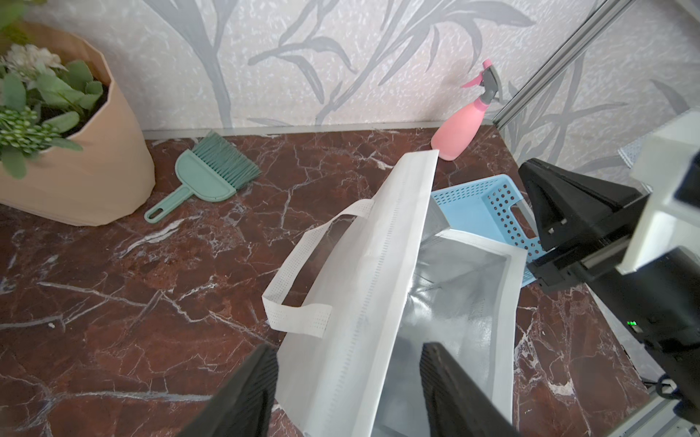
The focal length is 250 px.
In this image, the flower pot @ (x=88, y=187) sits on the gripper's left.
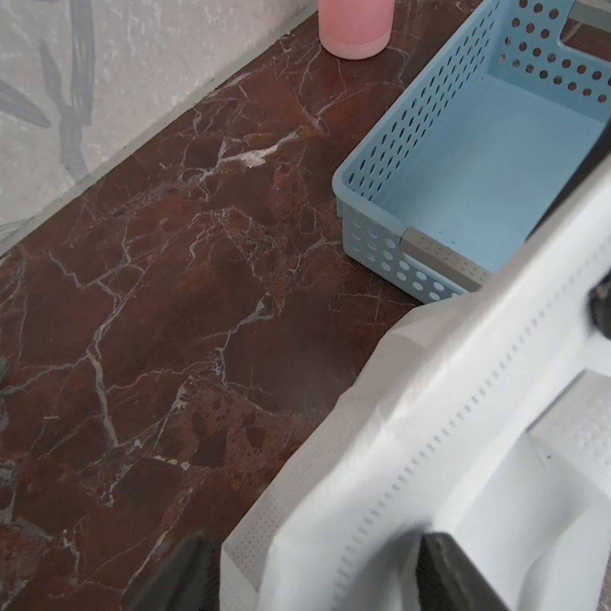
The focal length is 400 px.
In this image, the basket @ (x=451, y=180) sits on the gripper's right.
